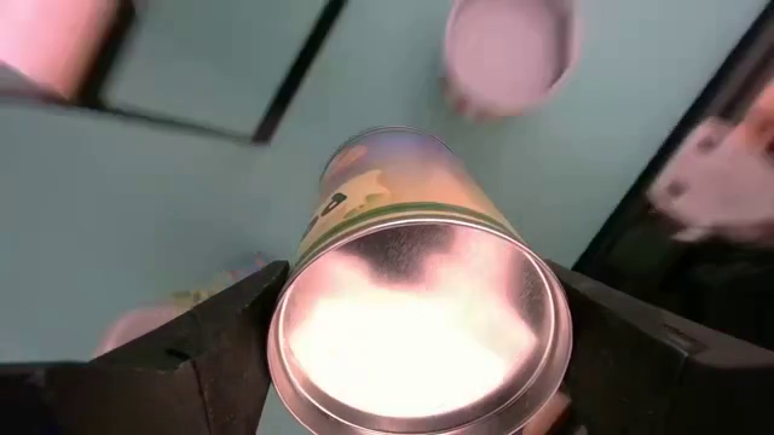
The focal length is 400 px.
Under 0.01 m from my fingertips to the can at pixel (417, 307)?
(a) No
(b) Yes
(a) No
